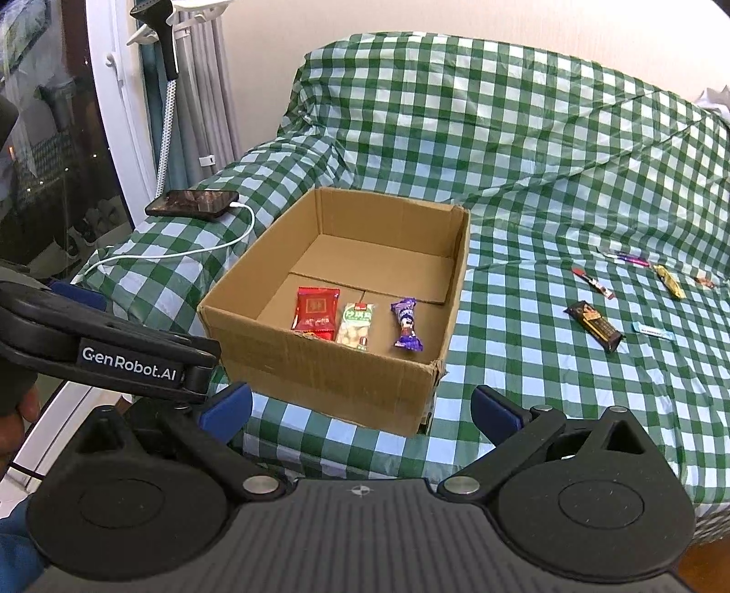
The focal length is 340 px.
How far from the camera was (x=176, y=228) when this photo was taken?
43.9cm

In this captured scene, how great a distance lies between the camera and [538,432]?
74 millimetres

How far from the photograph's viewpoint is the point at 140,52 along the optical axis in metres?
0.633

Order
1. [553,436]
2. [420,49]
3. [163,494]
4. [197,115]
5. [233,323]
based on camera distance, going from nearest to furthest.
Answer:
[163,494] < [553,436] < [233,323] < [420,49] < [197,115]

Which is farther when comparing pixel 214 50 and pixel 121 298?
pixel 214 50

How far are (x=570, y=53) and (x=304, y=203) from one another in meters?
0.788

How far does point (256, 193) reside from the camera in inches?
21.71

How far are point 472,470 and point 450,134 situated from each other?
0.778 metres

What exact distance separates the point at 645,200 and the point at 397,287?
66.4cm

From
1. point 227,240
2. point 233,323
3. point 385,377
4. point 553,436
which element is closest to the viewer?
point 553,436

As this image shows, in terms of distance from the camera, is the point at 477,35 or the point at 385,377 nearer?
the point at 385,377

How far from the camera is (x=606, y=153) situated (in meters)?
0.560

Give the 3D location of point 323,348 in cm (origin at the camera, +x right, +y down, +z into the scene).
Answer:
(-3.7, 4.0, 32.4)

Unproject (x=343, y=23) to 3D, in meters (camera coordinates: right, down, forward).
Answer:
(-0.052, -0.802, 0.719)

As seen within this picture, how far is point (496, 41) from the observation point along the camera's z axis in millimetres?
566

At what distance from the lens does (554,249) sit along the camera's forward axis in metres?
0.648

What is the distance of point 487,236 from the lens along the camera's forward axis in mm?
691

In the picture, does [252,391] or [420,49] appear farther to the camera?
[420,49]

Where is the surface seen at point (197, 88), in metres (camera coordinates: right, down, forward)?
(-0.500, -0.661, 0.795)

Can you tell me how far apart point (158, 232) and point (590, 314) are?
699 millimetres

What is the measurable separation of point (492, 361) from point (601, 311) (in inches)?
10.60

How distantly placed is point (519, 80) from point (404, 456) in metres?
0.773

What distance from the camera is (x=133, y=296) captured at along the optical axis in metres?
0.349
